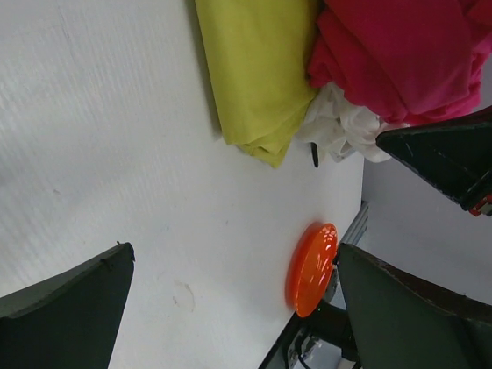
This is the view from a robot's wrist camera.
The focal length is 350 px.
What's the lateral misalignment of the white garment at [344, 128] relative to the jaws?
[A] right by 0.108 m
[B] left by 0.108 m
A
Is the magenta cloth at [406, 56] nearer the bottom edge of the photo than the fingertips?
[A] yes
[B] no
B
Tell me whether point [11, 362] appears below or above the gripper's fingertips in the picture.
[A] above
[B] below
B
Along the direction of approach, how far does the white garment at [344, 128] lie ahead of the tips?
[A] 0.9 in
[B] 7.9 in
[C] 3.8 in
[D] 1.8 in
B
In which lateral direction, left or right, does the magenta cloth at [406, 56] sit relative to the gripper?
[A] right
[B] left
A
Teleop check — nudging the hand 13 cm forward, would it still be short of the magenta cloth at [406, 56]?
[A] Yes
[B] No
A
